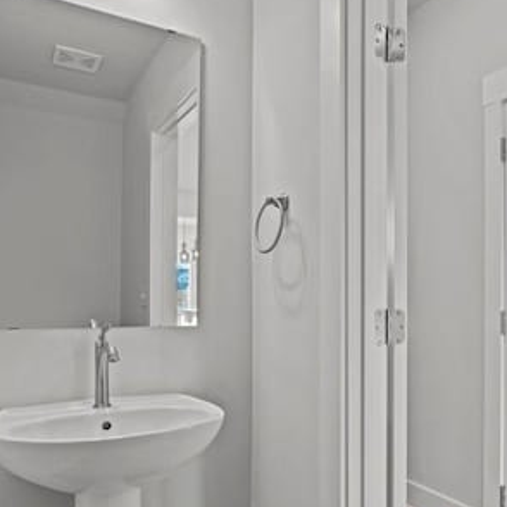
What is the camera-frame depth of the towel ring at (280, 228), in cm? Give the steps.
Edge pixels: (277, 195), (263, 254)
Actual size across the line of sight: about 18.0 cm
Size in the image = sqrt((277 - 263)^2 + (254 - 195)^2) = 61 px
Focal length: about 570 px
Depth = focal length * actual size / size in the image = 570 * 18.0 / 61 = 168.2 cm
